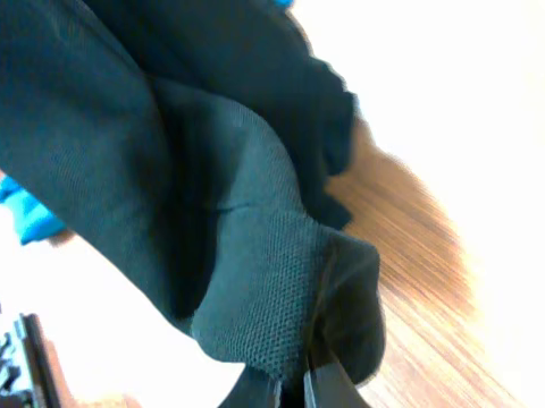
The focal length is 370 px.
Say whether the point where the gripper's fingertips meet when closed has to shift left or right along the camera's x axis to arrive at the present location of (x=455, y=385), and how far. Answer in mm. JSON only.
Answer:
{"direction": "right", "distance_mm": 113}

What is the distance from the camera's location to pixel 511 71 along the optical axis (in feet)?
0.914

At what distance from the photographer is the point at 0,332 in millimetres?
517

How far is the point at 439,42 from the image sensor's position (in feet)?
1.060

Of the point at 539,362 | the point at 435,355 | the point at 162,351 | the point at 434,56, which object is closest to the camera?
the point at 539,362

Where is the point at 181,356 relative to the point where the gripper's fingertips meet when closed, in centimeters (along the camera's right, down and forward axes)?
(-9.4, 11.3, 26.7)

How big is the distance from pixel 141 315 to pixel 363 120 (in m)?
0.310

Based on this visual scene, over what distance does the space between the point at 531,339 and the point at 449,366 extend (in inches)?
2.12

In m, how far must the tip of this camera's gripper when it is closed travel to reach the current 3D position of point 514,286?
0.206

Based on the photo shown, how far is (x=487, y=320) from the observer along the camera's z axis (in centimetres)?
23.3

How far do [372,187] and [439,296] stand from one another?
10.4 centimetres

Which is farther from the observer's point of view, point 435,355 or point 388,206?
point 388,206

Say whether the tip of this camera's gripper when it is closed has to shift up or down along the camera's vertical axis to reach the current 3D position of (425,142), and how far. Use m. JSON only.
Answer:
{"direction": "up", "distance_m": 0.086}

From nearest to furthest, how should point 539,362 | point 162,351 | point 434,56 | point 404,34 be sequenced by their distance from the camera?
1. point 539,362
2. point 434,56
3. point 404,34
4. point 162,351

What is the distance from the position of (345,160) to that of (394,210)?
0.065 m

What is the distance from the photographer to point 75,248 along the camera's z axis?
1.718 ft

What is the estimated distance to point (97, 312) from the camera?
452 millimetres

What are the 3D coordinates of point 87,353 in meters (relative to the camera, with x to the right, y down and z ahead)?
(-0.210, 0.171, 0.437)

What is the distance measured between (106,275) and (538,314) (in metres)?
0.446

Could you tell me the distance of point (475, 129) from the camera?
280mm

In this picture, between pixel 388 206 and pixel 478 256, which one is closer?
pixel 478 256

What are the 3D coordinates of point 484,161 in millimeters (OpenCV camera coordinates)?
(161, -32, 268)

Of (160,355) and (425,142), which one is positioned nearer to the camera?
(425,142)

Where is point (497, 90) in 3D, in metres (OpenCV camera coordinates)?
(0.181, -0.092, 0.280)

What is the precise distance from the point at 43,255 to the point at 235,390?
0.600 meters

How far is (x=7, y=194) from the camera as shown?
1.973ft

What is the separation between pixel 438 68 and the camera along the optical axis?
12.39 inches
